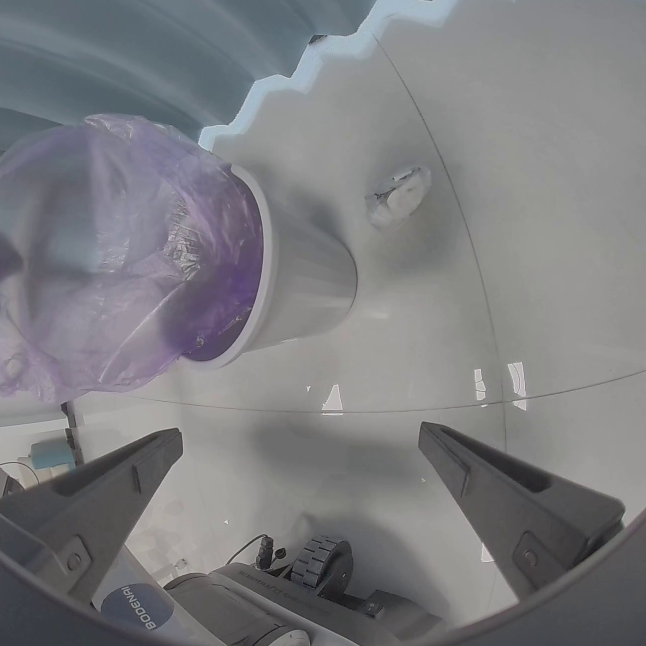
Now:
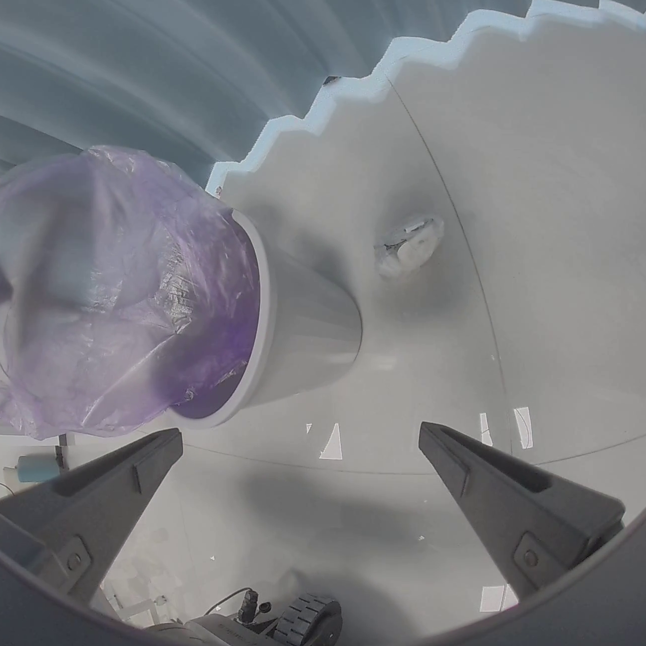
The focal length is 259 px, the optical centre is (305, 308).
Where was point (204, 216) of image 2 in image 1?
[205, 171]
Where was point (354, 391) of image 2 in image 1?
[353, 336]
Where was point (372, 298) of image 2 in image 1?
[366, 246]
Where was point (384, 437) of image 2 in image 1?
[382, 377]
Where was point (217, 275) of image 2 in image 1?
[221, 224]
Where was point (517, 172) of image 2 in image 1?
[501, 125]
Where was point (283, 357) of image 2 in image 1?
[286, 296]
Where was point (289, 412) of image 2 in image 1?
[292, 361]
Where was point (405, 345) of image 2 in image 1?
[398, 289]
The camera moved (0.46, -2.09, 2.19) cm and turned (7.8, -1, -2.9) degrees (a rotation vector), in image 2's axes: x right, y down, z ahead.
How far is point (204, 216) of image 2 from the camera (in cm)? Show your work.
Match in image 1: (205, 171)
Lens distortion: too large to triangulate
Depth by eye ≈ 20.4 cm
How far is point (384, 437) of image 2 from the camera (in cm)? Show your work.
Match in image 1: (382, 377)
Lens distortion: too large to triangulate
Depth by eye ≈ 32.7 cm
